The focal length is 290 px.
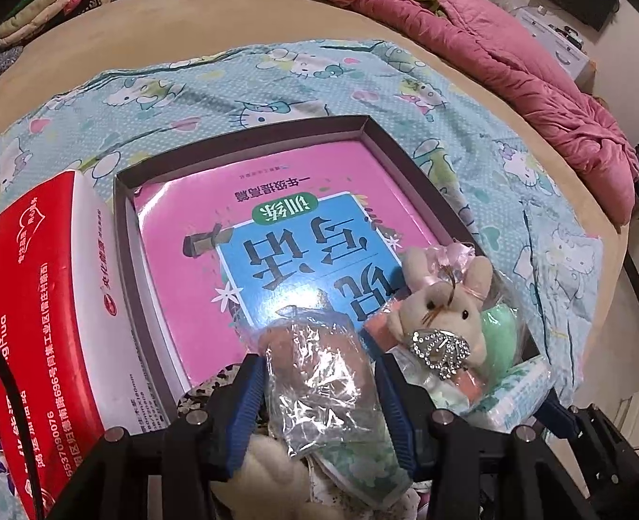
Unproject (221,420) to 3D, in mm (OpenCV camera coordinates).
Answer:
(-29, 46, 71)

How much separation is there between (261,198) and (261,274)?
63mm

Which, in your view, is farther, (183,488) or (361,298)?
(361,298)

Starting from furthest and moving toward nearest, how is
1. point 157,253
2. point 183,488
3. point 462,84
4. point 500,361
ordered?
1. point 462,84
2. point 157,253
3. point 500,361
4. point 183,488

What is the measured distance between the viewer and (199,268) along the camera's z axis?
0.18 metres

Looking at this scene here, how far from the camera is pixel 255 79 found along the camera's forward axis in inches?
12.28

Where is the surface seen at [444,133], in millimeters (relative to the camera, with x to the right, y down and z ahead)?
(154, -160, 314)

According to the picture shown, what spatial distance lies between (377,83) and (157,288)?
37.8 cm

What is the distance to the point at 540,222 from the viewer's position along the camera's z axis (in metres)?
0.27

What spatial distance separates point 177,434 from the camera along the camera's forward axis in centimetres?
6.1

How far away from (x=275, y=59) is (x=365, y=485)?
18.40 inches

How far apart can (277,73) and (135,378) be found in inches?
14.71

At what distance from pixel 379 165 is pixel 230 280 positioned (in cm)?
16.9

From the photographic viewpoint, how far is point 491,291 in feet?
0.52

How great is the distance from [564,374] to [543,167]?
1.078 feet

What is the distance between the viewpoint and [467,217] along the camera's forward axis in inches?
8.95

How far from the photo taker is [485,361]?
138 mm

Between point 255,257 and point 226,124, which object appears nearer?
point 255,257

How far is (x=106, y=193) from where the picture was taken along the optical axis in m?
0.20

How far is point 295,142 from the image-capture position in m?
0.24

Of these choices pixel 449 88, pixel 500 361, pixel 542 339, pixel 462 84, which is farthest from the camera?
pixel 462 84

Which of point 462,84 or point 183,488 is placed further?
point 462,84

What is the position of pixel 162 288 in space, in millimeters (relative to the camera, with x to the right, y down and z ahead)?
(-99, 16, 164)
